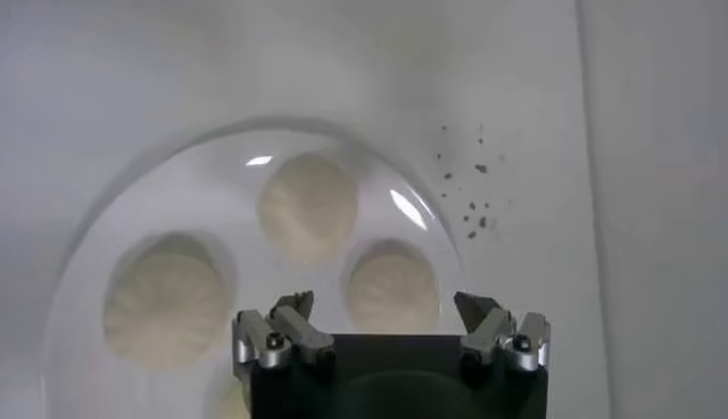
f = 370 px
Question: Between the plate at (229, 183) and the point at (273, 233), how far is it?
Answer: About 5.2 centimeters

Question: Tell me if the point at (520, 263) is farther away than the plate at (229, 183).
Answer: Yes

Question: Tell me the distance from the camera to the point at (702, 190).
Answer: About 33.2 centimeters

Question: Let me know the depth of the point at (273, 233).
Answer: About 30.1 centimeters

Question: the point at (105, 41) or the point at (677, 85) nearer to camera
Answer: The point at (105, 41)

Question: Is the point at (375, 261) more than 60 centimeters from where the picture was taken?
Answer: No

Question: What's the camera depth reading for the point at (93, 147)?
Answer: About 28.1 centimeters

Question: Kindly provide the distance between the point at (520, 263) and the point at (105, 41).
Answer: About 42.5 centimeters

